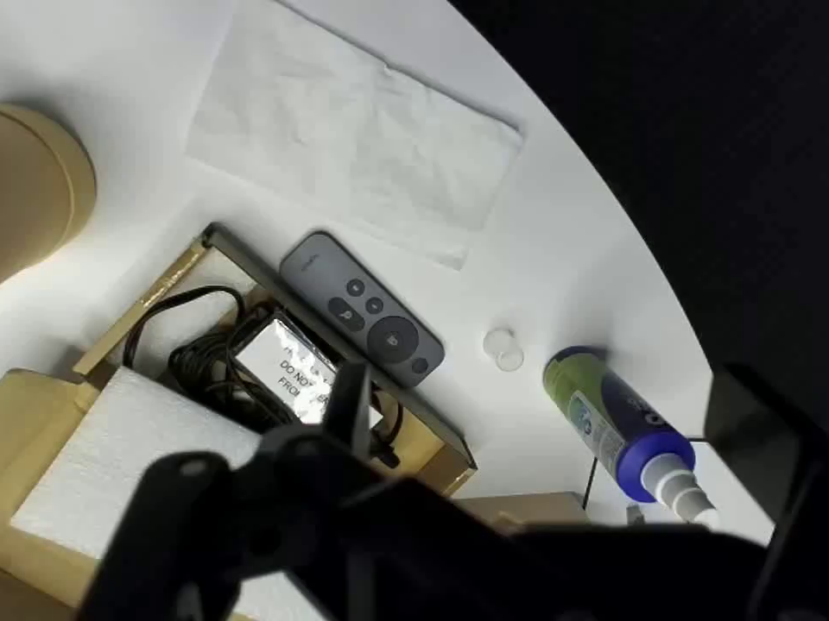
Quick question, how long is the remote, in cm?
13.8
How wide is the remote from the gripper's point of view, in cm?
4.4
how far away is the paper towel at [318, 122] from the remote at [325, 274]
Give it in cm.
10.4
